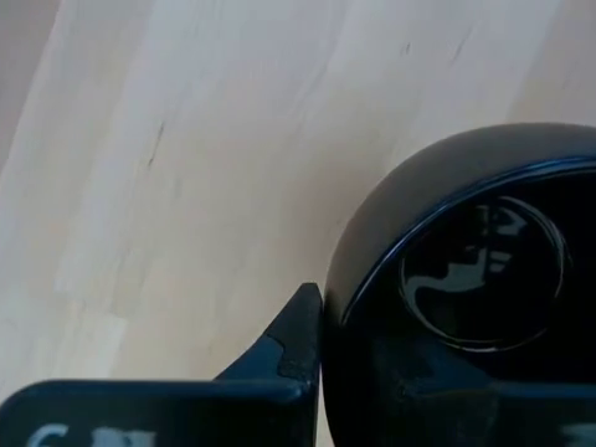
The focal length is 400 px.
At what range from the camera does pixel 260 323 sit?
0.704 ft

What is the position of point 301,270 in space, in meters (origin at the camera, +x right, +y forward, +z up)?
(0.002, 0.212, -0.025)

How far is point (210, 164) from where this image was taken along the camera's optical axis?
21.0 centimetres

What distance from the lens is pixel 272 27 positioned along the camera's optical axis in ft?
0.672

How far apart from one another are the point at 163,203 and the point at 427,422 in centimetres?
18.8

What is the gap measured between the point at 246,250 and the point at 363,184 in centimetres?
7.0

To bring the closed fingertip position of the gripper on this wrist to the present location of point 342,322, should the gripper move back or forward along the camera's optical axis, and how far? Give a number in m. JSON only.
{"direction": "back", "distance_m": 0.028}

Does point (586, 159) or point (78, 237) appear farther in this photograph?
point (78, 237)

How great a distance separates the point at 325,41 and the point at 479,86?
3.19 inches

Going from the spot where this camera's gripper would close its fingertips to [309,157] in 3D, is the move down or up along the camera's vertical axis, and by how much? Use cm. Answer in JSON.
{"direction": "up", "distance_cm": 5.5}

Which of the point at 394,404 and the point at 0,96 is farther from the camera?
the point at 0,96

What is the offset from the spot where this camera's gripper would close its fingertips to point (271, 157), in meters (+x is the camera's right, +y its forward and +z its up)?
(-0.022, 0.099, 0.055)

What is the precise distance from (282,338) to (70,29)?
0.711 feet

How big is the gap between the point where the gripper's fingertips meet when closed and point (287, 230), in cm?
10.4

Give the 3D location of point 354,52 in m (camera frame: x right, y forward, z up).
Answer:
(0.029, 0.205, 0.087)

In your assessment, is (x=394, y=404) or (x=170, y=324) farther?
(x=170, y=324)

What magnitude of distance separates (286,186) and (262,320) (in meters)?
0.073

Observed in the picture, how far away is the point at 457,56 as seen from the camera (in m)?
0.204

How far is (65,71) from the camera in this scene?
0.685 feet

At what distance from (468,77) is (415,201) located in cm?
14.9

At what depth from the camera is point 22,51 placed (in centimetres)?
20.9

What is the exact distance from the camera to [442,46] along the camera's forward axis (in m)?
0.203

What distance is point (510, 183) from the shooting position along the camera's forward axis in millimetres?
77

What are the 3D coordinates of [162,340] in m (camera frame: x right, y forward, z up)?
(-0.074, 0.217, -0.064)

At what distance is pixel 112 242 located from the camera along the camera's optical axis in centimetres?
21.4
